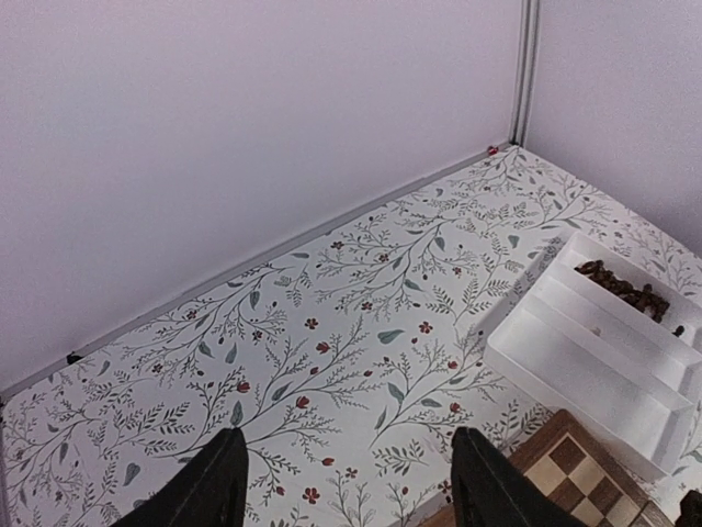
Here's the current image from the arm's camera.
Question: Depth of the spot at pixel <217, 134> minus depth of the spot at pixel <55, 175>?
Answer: Approximately 0.10 meters.

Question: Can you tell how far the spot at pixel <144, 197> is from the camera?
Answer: Approximately 0.43 meters.

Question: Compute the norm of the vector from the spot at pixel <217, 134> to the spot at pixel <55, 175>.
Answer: Approximately 0.21 meters.

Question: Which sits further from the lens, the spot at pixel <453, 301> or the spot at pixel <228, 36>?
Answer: The spot at pixel <453, 301>.

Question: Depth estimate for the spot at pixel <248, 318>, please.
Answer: Approximately 0.48 meters.

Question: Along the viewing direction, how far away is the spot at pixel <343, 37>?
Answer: Approximately 0.46 meters.

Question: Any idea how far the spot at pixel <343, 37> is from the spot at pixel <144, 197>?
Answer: Approximately 0.34 meters.

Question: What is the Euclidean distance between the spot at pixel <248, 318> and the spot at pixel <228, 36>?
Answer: Approximately 0.36 meters.

